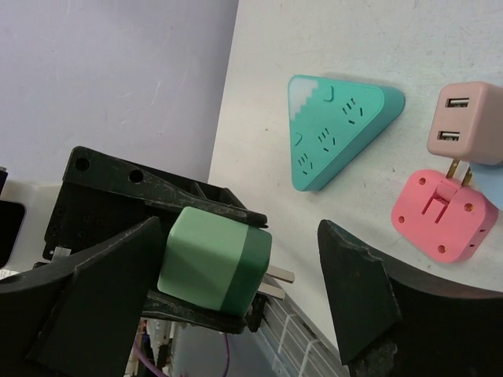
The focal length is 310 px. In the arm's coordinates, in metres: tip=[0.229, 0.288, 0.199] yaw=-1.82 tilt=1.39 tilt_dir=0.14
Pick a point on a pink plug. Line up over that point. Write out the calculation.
Pink plug: at (446, 217)
Where the gripper would land: (238, 227)
Error right in the picture ~ 0.001 m
Error up in the picture ~ 0.019 m
Picture right, in the arm's axes = (cos(yaw), sin(yaw)) = (cos(-1.82), sin(-1.82)) = (-0.247, -0.969)
Picture up, in the arm's axes = (-sin(yaw), cos(yaw)) = (0.969, -0.247)
Move = error right * picture right + error up * picture up = 0.001 * (-0.247, -0.969) + 0.019 * (0.969, -0.247) = (0.018, -0.006) m
Goal = tip + move = (0.229, 0.288) + (0.018, -0.006) = (0.247, 0.282) m
Distance to move = sqrt(0.018**2 + (-0.006)**2) = 0.019 m
Lined up to begin with (within 0.02 m)? 0.019 < 0.02, so yes
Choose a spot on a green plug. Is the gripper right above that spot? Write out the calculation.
Green plug: at (215, 263)
Where the gripper would land: (238, 227)
Error right in the picture ~ 0.009 m, ignoring height (the point only appears left of the landing spot because of the viewpoint)
Error up in the picture ~ -0.017 m
Picture right, in the arm's axes = (cos(yaw), sin(yaw)) = (cos(-1.82), sin(-1.82)) = (-0.247, -0.969)
Picture up, in the arm's axes = (-sin(yaw), cos(yaw)) = (0.969, -0.247)
Move = error right * picture right + error up * picture up = 0.009 * (-0.247, -0.969) + (-0.017) * (0.969, -0.247) = (-0.019, -0.005) m
Goal = tip + move = (0.229, 0.288) + (-0.019, -0.005) = (0.210, 0.283) m
Distance to move = sqrt((-0.019)**2 + (-0.005)**2) = 0.01965 m
Lined up (within 0.02 m)? 0.01965 < 0.02, so yes
